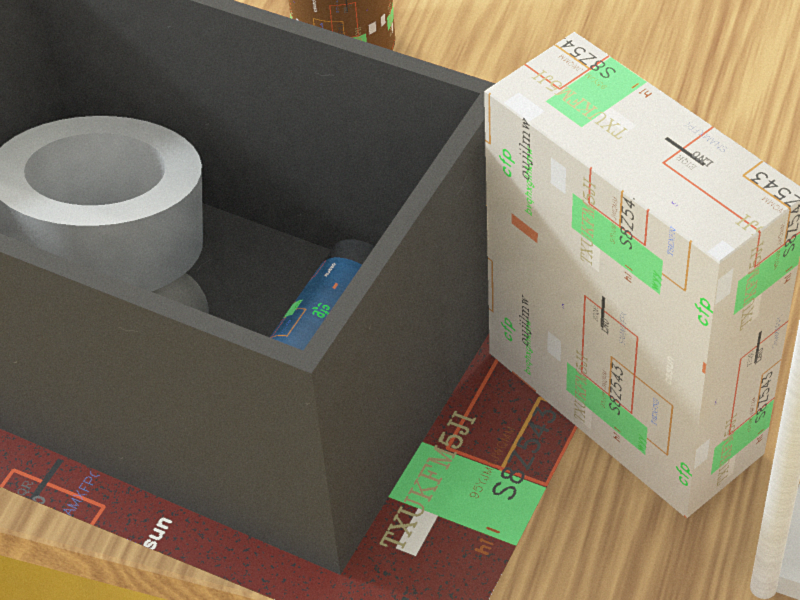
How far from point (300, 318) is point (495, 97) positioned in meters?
0.187

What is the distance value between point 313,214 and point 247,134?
0.205 ft

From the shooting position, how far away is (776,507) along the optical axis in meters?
0.852

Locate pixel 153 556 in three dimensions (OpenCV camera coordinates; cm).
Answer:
(-12.8, 13.3, 94.8)

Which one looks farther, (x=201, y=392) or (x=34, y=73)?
(x=34, y=73)

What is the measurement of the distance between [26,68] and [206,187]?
12.6 cm

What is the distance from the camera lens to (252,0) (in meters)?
1.225

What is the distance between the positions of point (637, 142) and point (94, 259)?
0.298 meters

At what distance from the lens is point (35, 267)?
2.804 feet

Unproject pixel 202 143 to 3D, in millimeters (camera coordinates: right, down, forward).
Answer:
(-115, -91, 1058)

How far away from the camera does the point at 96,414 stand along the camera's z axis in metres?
0.936

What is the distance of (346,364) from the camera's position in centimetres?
84.1

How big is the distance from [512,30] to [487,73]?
0.143 ft

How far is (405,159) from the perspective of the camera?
0.979 m

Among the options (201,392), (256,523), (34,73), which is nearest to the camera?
(201,392)

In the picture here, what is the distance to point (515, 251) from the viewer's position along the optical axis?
0.931 meters

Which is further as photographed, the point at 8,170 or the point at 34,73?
the point at 34,73

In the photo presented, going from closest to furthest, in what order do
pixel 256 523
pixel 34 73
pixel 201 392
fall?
pixel 201 392 < pixel 256 523 < pixel 34 73

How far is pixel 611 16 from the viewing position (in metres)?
1.197

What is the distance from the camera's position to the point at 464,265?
3.116 feet

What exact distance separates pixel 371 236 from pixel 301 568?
20.7cm

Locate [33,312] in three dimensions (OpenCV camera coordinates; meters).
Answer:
(-0.178, 0.006, 0.888)
